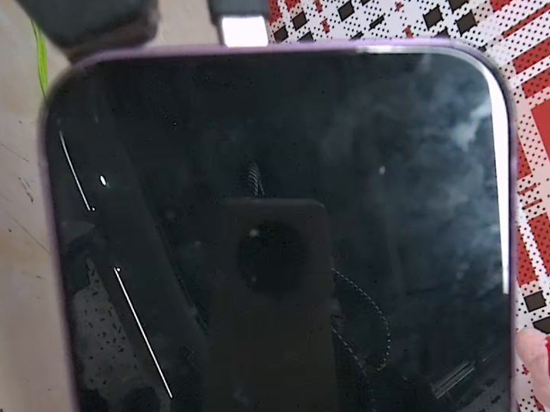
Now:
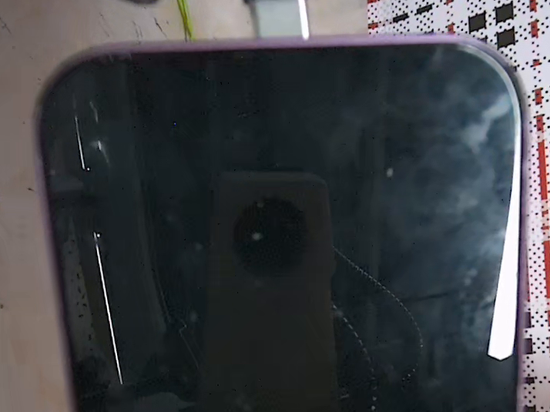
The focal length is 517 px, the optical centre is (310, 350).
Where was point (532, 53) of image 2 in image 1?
hidden
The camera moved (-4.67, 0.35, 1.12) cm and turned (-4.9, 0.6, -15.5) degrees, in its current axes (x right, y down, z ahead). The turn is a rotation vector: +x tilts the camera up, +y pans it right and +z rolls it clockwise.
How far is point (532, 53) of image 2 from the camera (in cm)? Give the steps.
In image 1: hidden, so can't triangulate
Depth ≈ 64.4 cm
